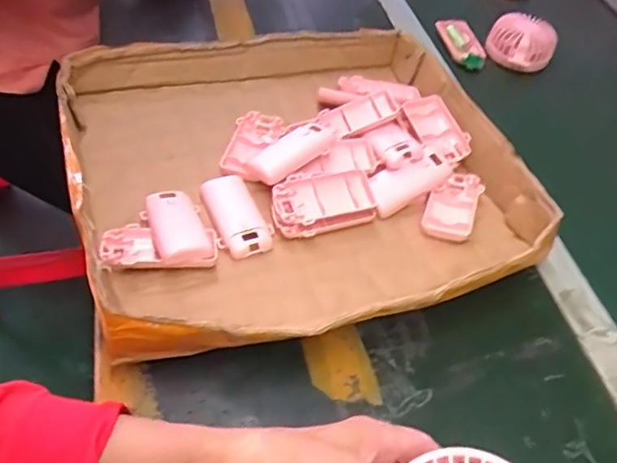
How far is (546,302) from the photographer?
1.661 ft

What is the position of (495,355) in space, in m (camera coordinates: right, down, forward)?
(0.157, 0.105, 0.471)

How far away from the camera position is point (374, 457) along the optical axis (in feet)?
0.985

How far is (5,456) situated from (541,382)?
0.387 m

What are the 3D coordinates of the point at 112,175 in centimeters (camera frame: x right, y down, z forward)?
(-19.6, -5.6, 55.9)

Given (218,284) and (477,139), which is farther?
(477,139)

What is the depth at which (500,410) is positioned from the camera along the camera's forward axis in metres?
0.438

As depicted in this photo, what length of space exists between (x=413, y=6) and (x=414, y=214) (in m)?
0.497

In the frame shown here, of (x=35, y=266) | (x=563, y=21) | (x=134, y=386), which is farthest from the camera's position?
(x=35, y=266)

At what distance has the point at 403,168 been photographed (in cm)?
55.5

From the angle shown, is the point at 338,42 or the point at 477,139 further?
the point at 338,42

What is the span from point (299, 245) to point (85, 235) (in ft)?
0.602

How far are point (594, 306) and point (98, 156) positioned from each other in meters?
0.495

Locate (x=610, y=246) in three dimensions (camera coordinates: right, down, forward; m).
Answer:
(0.515, 0.026, 0.952)

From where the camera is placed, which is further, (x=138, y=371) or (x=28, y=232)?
(x=28, y=232)

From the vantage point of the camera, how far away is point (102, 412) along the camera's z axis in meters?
0.314

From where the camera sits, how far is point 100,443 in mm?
297

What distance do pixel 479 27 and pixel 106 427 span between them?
2.835 ft

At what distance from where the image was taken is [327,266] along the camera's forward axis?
489mm

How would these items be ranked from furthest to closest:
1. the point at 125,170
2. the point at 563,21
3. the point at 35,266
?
the point at 35,266 → the point at 563,21 → the point at 125,170

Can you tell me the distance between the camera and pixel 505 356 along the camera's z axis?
0.470 meters

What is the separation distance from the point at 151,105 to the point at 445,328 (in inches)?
14.99

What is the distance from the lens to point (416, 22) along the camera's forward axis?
0.866m
